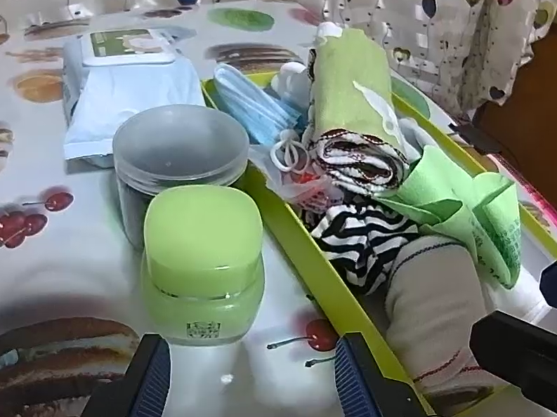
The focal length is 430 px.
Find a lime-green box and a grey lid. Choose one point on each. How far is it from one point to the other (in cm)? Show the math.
Lime-green box: at (313, 260), depth ≈ 20.8 cm
Grey lid: at (179, 150), depth ≈ 20.8 cm
Difference in the image plane ≈ 8.5 cm
Depth difference = 20.8 − 20.8 = 0.0 cm
Total distance = √(difference in the image plane² + depth difference²) = √(8.5² + 0.0²) = 8.5 cm
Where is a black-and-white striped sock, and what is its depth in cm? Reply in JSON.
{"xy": [357, 240], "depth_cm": 20.5}
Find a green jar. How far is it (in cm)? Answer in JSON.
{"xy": [203, 260], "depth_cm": 15.8}
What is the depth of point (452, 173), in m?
0.207
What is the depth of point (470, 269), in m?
0.180
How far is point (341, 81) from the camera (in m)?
0.214
